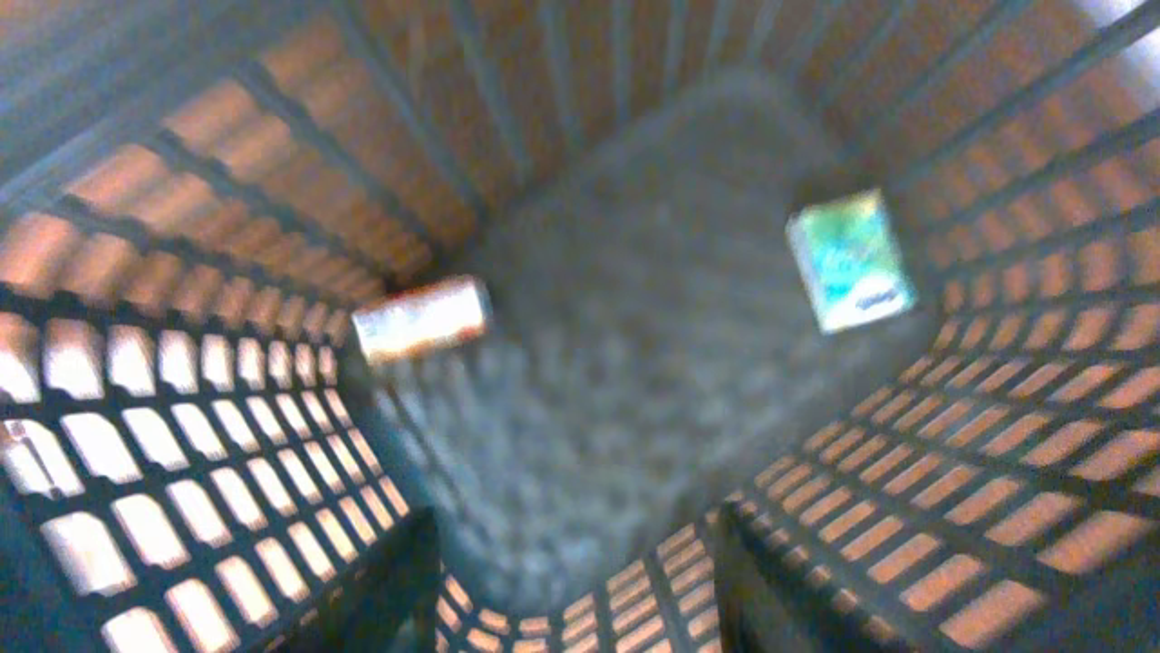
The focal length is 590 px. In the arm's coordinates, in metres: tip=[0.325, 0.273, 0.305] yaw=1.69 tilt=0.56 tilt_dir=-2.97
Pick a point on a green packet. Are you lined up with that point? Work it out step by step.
Green packet: pixel (843, 245)
Where the gripper would land: (594, 427)
Offset right in the picture ≈ 0.162 m
Offset up in the picture ≈ 0.119 m
Picture right, in the arm's axes = (cos(yaw), sin(yaw)) = (cos(1.69), sin(1.69)) = (-0.119, 0.993)
Picture up, in the arm's axes = (-sin(yaw), cos(yaw)) = (-0.993, -0.119)
Move = offset right × picture right + offset up × picture up = 0.162 × (-0.119, 0.993) + 0.119 × (-0.993, -0.119) = (-0.137, 0.147) m
Goal = tip + move = (0.325, 0.273) + (-0.137, 0.147) = (0.188, 0.420) m
Length of the move = √((-0.137)² + 0.147²) = 0.201 m
Lined up (within 0.02 m)? 0.201 ≥ 0.02, so no
